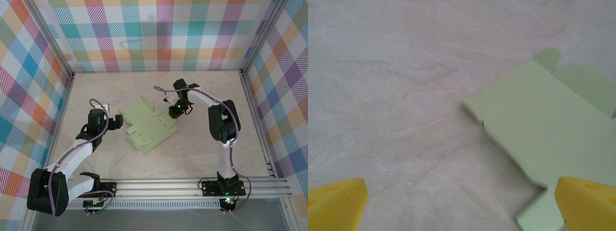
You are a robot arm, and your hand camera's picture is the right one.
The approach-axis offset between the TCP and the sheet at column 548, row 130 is 15 cm.
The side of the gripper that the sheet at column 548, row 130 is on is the right.
